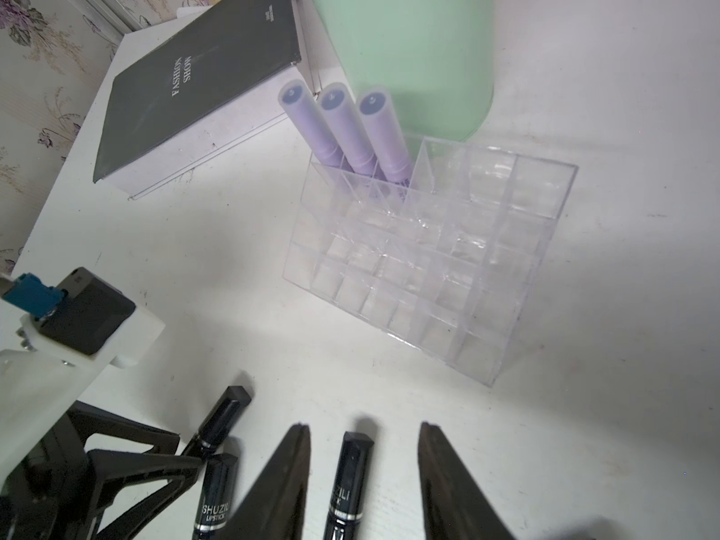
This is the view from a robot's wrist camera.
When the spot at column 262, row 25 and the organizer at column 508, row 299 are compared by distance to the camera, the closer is the organizer at column 508, row 299.
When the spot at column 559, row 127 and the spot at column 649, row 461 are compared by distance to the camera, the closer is the spot at column 649, row 461.
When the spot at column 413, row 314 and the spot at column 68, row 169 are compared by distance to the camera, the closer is the spot at column 413, row 314.
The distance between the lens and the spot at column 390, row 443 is 0.192 m.
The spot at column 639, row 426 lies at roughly 0.154 m from the camera.
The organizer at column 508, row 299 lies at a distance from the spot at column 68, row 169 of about 0.609 m.
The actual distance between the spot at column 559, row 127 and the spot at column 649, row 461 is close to 0.192 m.
